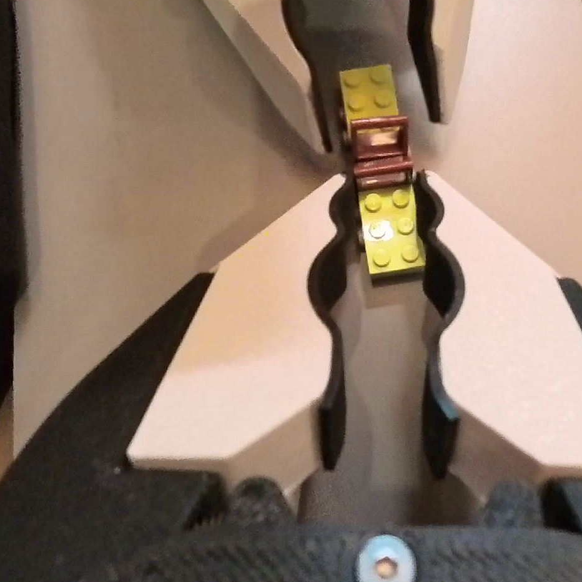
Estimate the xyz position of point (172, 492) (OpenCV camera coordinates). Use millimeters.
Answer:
(-13, 23, 68)

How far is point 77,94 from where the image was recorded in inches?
6.97

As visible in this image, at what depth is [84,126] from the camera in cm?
17.5

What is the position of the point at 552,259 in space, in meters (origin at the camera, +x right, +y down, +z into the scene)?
(0.078, -0.009, 0.137)

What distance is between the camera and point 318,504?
0.471ft

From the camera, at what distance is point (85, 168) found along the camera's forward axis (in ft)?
0.565

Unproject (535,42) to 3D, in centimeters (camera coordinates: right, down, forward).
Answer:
(8.1, -8.3, 14.6)

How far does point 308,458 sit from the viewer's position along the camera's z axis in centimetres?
7.7

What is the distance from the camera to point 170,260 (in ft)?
0.531

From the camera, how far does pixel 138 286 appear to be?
0.163 meters

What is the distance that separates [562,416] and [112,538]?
57mm

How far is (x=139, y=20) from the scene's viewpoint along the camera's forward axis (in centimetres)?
17.6

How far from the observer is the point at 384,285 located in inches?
5.79
